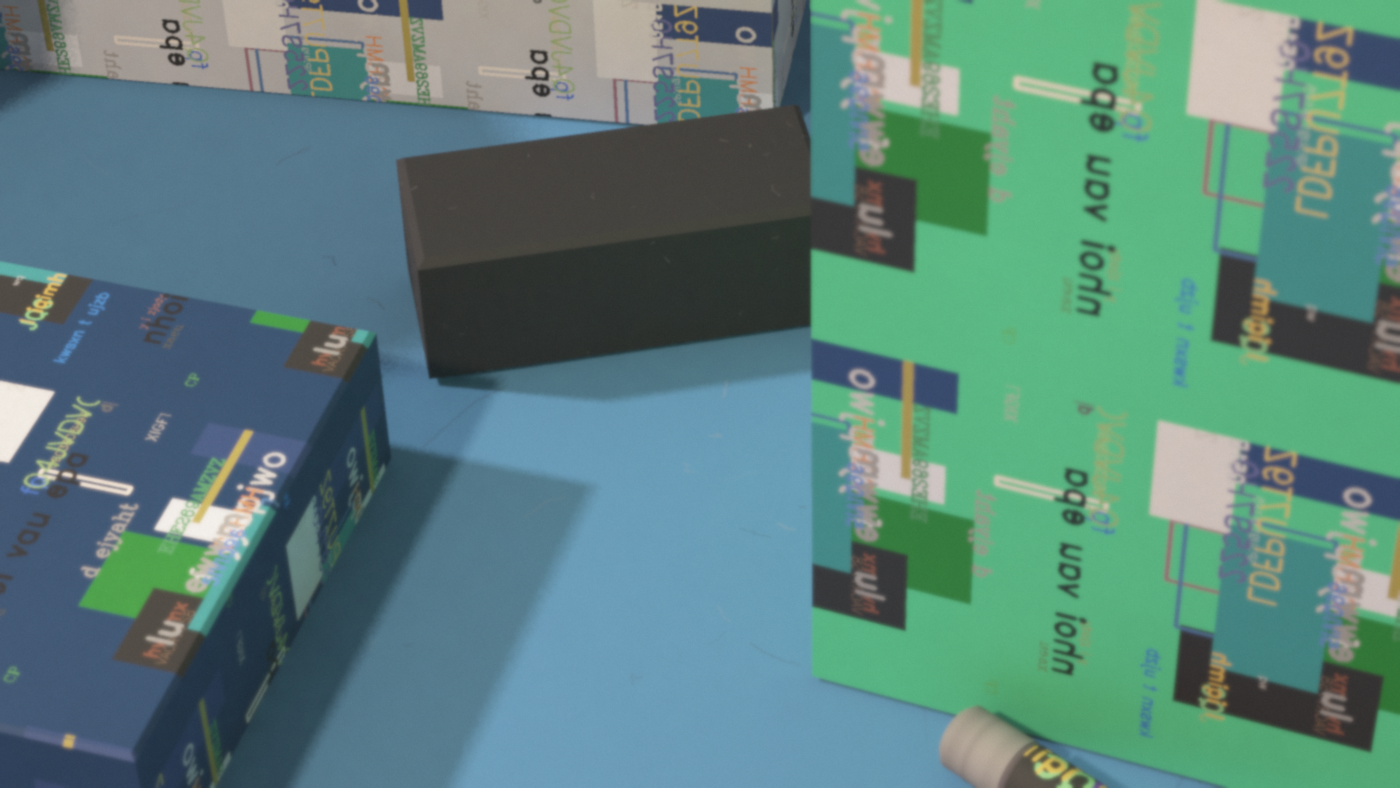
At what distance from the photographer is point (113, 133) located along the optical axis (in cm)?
57.8

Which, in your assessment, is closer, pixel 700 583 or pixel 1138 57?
pixel 1138 57

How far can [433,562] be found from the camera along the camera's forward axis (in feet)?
1.640

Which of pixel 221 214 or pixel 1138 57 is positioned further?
pixel 221 214

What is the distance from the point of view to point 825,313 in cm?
43.3

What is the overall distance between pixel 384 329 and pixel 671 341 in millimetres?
46

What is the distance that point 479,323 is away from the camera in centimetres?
52.2

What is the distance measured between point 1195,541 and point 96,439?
0.157 metres

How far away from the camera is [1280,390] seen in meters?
0.413

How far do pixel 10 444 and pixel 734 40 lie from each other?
5.74 inches

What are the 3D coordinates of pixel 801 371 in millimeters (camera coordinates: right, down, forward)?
(16, -4, 529)

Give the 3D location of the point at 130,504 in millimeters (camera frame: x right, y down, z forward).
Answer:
(-80, 15, 471)

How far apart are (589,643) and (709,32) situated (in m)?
0.121

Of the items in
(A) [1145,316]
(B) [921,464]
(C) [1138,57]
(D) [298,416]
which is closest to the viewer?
(C) [1138,57]

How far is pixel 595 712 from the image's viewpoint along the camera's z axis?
1.566 feet

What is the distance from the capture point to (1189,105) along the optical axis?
1.279ft

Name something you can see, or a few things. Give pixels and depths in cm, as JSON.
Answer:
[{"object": "block", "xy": [609, 240], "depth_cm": 51.6}]

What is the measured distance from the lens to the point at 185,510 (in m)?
0.470
